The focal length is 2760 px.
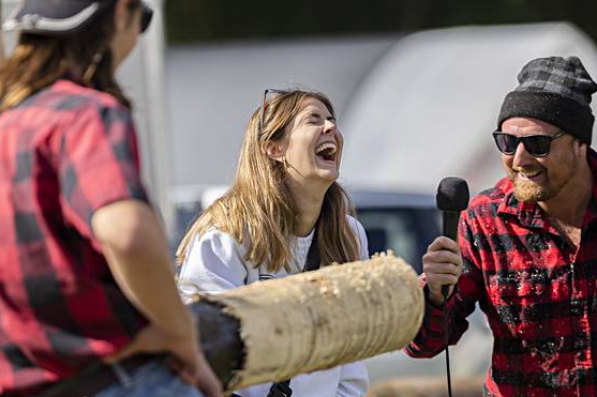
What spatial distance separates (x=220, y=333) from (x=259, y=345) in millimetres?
188

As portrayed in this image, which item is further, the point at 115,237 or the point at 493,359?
the point at 493,359

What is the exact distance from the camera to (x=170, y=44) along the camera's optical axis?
50.1m

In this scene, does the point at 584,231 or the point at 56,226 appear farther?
the point at 584,231

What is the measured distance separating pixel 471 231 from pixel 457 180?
534 millimetres

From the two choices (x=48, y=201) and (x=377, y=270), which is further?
(x=377, y=270)

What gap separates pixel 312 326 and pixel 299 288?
0.15 metres

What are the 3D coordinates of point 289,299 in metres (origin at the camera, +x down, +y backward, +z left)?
(0.26, -7.09, 0.02)

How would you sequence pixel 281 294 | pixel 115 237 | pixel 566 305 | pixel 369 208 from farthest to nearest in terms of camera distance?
pixel 369 208 → pixel 566 305 → pixel 281 294 → pixel 115 237

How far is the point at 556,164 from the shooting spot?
28.7ft

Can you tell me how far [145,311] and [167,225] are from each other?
1530 centimetres

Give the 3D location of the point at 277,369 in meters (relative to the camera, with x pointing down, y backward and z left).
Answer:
(0.44, -7.05, 0.05)

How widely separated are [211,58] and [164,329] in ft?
92.7

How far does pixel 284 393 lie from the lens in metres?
8.58

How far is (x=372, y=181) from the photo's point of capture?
30.5 m

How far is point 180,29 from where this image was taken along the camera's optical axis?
50141mm

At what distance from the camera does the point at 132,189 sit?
18.6 ft

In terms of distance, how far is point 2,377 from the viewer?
5997 mm

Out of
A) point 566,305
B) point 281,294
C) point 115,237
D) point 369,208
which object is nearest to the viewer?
point 115,237

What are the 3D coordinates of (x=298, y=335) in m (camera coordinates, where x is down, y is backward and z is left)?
(0.35, -7.02, 0.00)

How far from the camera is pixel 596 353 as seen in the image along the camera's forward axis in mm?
8610

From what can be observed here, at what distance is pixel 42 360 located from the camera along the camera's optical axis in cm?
588

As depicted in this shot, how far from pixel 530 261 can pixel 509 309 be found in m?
0.17
